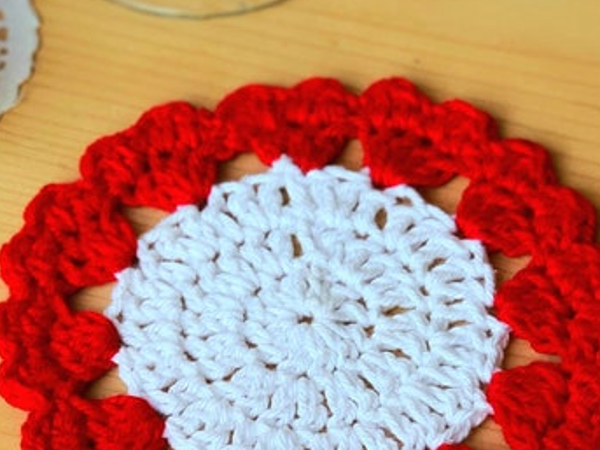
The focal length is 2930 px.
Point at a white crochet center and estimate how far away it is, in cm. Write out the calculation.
Location: (308, 330)
Edge pixels: (107, 314), (504, 340)
Span in pixels = √((504 - 107)² + (340 - 314)²) = 398 px
Physical span ≈ 7.6 cm
Depth = focal length · physical span / span in pixels = 2930 · 7.6 / 398 = 55.9 cm
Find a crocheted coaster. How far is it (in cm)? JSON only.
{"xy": [313, 340], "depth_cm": 55.5}
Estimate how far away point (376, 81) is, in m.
0.591
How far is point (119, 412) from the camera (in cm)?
54.9
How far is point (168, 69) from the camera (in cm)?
60.3
